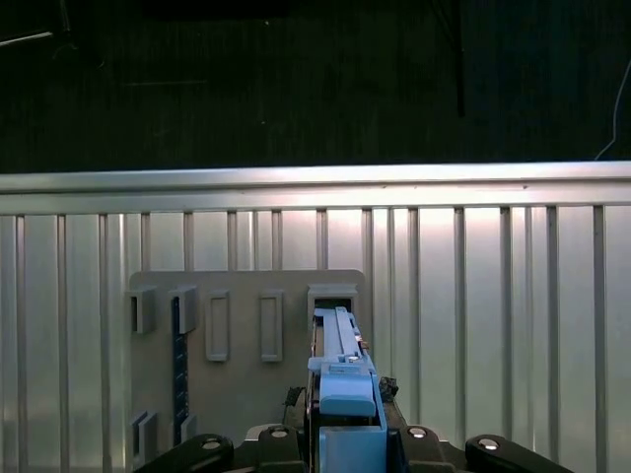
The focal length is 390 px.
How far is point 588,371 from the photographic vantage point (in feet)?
1.10

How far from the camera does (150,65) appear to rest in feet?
3.86

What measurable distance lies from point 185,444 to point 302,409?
4.4cm

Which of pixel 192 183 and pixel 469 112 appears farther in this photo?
pixel 469 112

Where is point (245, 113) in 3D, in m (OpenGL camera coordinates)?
(-0.207, 0.383, -1.167)

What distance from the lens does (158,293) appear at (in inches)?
13.26

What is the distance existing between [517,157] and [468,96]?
0.749ft

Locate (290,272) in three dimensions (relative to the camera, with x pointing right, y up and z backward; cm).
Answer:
(-2.0, -2.6, -33.6)

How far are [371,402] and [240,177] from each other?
25.4 cm

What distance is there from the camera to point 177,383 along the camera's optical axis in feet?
1.05

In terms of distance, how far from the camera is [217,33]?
3.833 feet

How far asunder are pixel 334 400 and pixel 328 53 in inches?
47.15

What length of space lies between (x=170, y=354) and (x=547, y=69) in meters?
1.29

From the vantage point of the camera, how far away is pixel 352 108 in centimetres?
115.3

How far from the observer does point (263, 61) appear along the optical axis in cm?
116.5

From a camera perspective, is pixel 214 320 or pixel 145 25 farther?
pixel 145 25

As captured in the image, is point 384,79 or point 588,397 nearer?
point 588,397

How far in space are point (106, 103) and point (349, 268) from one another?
115.9cm

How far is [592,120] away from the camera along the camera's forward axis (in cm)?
113.0

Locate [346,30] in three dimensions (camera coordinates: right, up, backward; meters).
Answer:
(0.097, 0.631, -1.156)

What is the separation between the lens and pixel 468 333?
339 mm
